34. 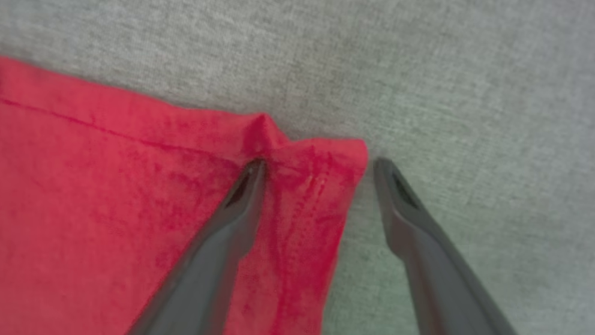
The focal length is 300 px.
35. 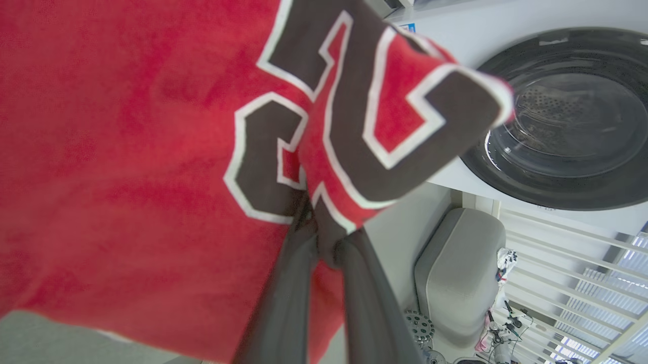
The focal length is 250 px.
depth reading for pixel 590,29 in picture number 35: 0.35 m
